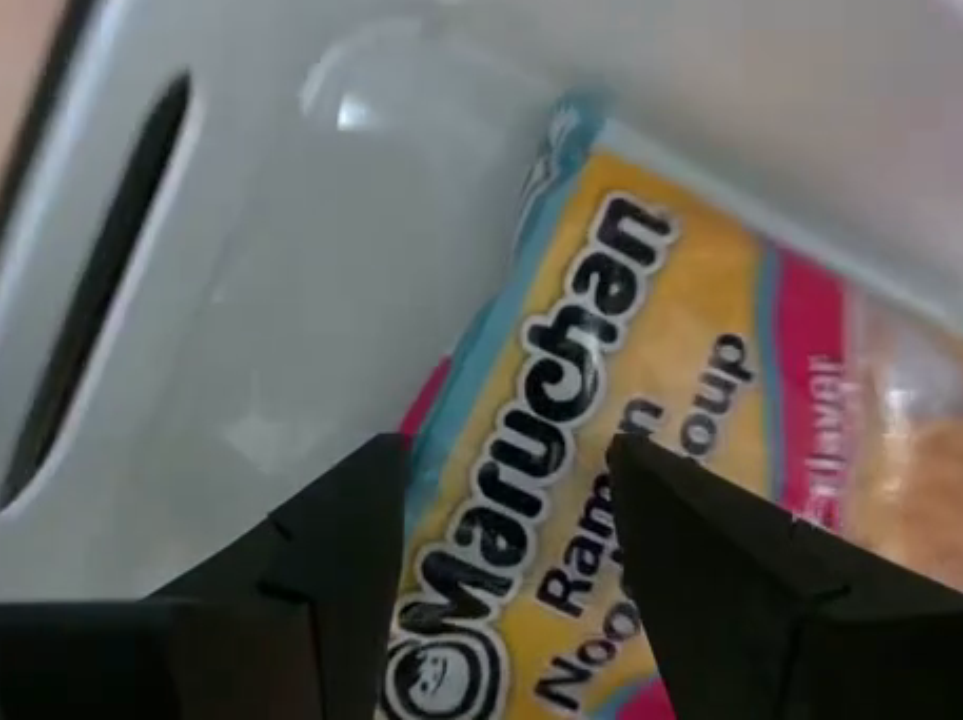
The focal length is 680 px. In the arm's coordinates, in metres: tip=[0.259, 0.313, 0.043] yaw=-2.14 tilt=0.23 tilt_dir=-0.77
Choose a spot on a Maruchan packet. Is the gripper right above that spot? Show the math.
Maruchan packet: at (671, 331)
Where the gripper would land: (507, 468)
Gap right in the picture: about 0.029 m
Gap up in the picture: about 0.022 m
Picture right, in the arm's axes = (cos(yaw), sin(yaw)) = (cos(-2.14), sin(-2.14)) = (-0.539, -0.842)
Picture up, in the arm's axes = (-sin(yaw), cos(yaw)) = (0.842, -0.539)
Move = gap right * picture right + gap up * picture up = 0.029 * (-0.539, -0.842) + 0.022 * (0.842, -0.539) = (0.003, -0.036) m
Goal = tip + move = (0.259, 0.313) + (0.003, -0.036) = (0.262, 0.277) m
Length of the move = sqrt(0.003^2 + (-0.036)^2) = 0.036 m
Lined up (within 0.02 m)? 0.036 >= 0.02, so no
